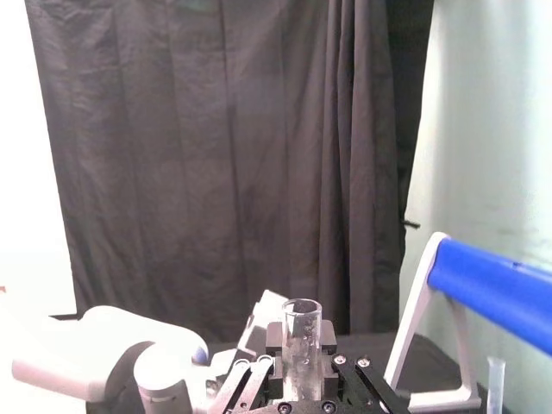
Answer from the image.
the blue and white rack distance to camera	14 inches
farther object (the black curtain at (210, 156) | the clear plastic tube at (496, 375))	the black curtain
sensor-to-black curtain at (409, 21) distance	40 inches
